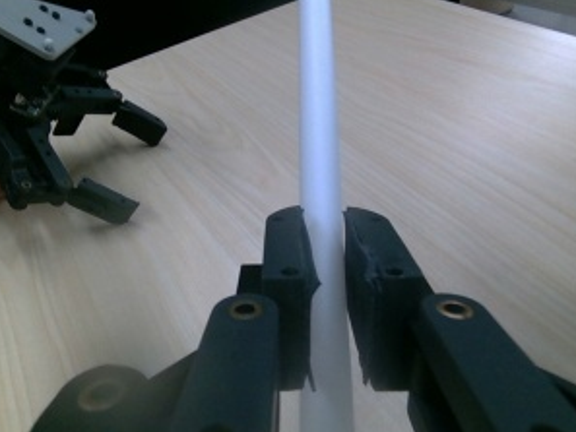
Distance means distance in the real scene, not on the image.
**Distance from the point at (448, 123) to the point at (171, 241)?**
9.3 inches

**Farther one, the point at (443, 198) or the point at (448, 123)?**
The point at (448, 123)

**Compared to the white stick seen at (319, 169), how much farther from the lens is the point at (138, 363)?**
3.8 inches

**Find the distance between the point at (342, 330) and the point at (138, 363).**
6.5 inches

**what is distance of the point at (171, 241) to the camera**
11.1 inches

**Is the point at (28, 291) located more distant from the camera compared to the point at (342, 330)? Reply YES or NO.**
YES

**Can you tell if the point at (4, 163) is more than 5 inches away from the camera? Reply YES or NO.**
YES

